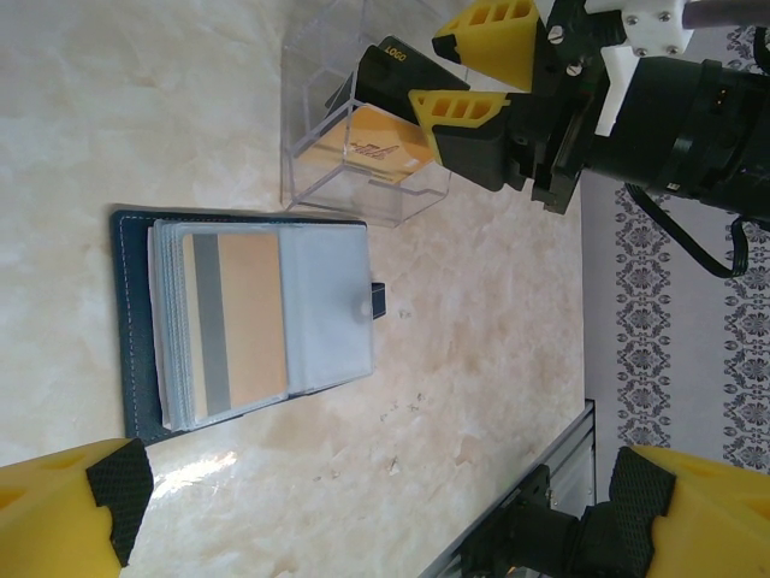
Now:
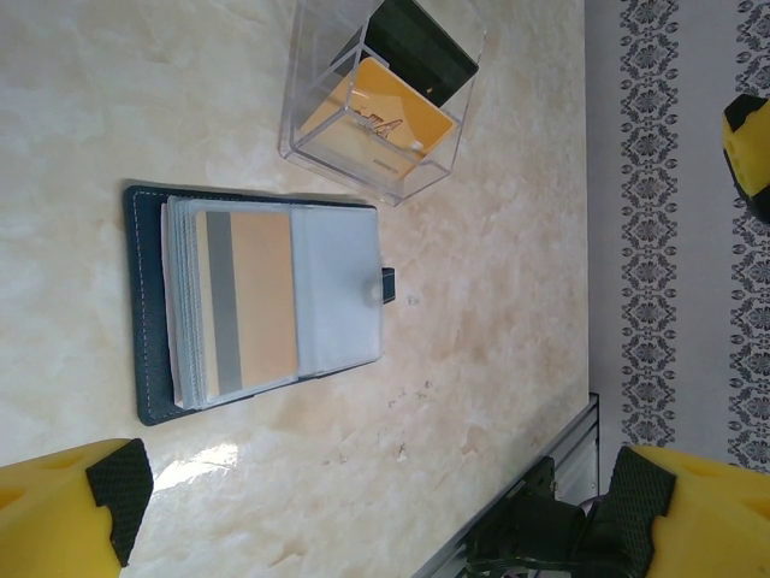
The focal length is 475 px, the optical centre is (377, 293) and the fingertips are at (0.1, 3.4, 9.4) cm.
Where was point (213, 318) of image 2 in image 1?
[201, 340]
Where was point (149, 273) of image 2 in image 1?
[136, 297]
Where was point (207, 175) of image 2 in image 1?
[194, 196]
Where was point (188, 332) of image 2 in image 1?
[175, 355]
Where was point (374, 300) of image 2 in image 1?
[364, 316]
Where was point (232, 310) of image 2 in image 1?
[220, 331]
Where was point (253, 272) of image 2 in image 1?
[241, 293]
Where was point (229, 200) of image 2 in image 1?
[216, 221]
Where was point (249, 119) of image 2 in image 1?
[237, 139]
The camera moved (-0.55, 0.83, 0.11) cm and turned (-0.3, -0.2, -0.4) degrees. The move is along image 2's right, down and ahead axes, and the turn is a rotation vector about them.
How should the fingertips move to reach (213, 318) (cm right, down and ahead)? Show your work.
Match in image 1: (201, 340)
Lens distortion: small
Corrected for the turn = (201, 340) rotated by (0.3, 0.2, 0.4) degrees = (203, 336)
Shift in y = 336 − 318 = 18 px
Pixels from centre = 336 − 293 = 43 px
Depth = (focal length × move down − pixels from centre × move ahead) ÷ shift = (475 × 0.83 − 43 × 0.11) ÷ 18 = (394.25 − 4.73) ÷ 18 = 389.52 ÷ 18 = 21.6 cm
Right of the camera = (x − centre x) × depth ÷ focal length = (213 − 377) × 21.6 ÷ 475 = -7.5 cm
Down from the camera = (y − centre y) × depth ÷ focal length = (318 − 293) × 21.6 ÷ 475 = 1.1 cm
Offset = (right, down, depth) − fingertips = (-7.5, 1.1, 21.6) − (0.1, 3.4, 9.4) = (-7.6, -2.3, 12.2) cm
Between the fingers? no
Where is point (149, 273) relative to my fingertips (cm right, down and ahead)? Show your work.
Match in image 1: (136, 297)
Lens distortion: small
Corrected for the turn = (136, 297) rotated by (0.3, 0.2, 0.4) degrees = (138, 293)
Shift in y = 293 − 273 = 20 px
Pixels from centre = 293 − 293 = 0 px
Depth = (focal length × move down − pixels from centre × move ahead) ÷ shift = (475 × 0.83 − 0 × 0.11) ÷ 20 = (394.25 − 0) ÷ 20 = 394.25 ÷ 20 = 19.7 cm
Right of the camera = (x − centre x) × depth ÷ focal length = (149 − 377) × 19.7 ÷ 475 = -9.5 cm
Down from the camera = (y − centre y) × depth ÷ focal length = (273 − 293) × 19.7 ÷ 475 = -0.8 cm
Offset = (right, down, depth) − fingertips = (-9.5, -0.8, 19.7) − (0.1, 3.4, 9.4) = (-9.6, -4.2, 10.3) cm
Between the fingers? no
